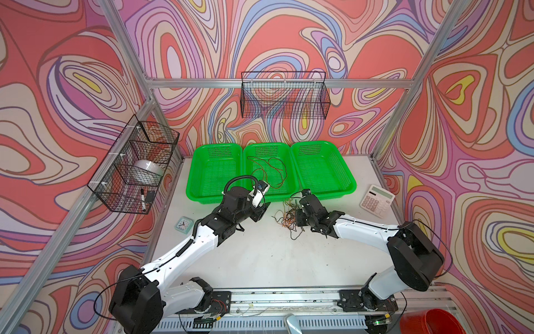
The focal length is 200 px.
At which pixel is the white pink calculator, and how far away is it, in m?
(374, 201), 1.018 m
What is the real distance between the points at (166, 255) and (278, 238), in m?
0.544
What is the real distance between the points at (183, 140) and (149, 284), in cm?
92.1
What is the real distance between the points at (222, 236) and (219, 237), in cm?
1.7
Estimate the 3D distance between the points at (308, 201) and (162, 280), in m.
0.469
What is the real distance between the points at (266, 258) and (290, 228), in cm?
17.1
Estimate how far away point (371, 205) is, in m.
1.006
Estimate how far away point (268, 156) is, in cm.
122.3
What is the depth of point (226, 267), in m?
0.826
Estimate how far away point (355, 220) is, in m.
0.592
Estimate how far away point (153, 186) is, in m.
0.771
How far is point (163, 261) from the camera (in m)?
0.448
